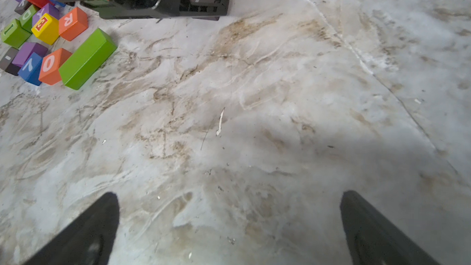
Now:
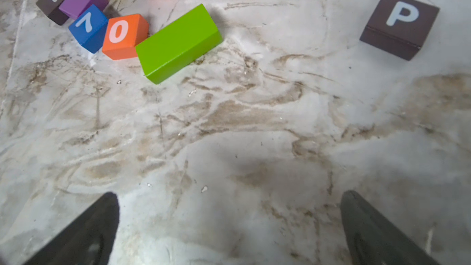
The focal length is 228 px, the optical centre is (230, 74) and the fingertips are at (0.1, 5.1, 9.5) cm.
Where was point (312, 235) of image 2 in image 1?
[162, 141]
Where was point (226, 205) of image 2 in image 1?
[116, 145]
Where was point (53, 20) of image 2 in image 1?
[12, 74]
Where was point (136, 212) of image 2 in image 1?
[64, 172]
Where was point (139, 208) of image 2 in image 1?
[66, 169]
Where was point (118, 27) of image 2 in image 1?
[48, 60]
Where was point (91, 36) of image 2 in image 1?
[33, 73]
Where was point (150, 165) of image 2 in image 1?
[73, 140]
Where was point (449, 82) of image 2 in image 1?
[237, 25]
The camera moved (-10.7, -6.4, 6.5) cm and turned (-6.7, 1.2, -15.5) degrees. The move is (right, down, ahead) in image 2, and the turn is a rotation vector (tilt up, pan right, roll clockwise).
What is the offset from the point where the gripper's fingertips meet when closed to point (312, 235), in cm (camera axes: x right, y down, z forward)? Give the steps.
Same point in image 1: (162, 141)
Lens distortion: small
Corrected for the turn = (162, 141) rotated by (6.7, -1.2, 15.5) degrees = (147, 93)
Parallax in x = 147 − 312 = -165 px
Pixels from centre = 147 − 230 = -83 px
Depth = (focal length × move right − pixels from centre × move ahead) / parallax = (228 × (-10.7) − (-83) × 6.5) / (-165) = (-2439.6 − (-539.5)) / (-165) = -1900.1 / (-165) = 11.5 cm
Right of the camera ≈ 4.2 cm
Down from the camera ≈ 7.6 cm
Offset = (right, down, depth) − fingertips = (4.2, 7.6, 11.5) − (0.1, 5.1, 9.5) = (4.1, 2.5, 2.0) cm
Between the fingers? no
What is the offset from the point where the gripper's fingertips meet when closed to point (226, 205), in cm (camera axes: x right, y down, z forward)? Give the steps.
Same point in image 1: (116, 145)
Lens distortion: small
Corrected for the turn = (116, 145) rotated by (6.7, -1.2, 15.5) degrees = (101, 85)
Parallax in x = 101 − 226 = -125 px
Pixels from centre = 101 − 230 = -129 px
Depth = (focal length × move right − pixels from centre × move ahead) / parallax = (228 × (-10.7) − (-129) × 6.5) / (-125) = (-2439.6 − (-838.5)) / (-125) = -1601.1 / (-125) = 12.8 cm
Right of the camera ≈ -0.2 cm
Down from the camera ≈ 6.9 cm
Offset = (right, down, depth) − fingertips = (-0.2, 6.9, 12.8) − (0.1, 5.1, 9.5) = (-0.3, 1.8, 3.3) cm
Between the fingers? no
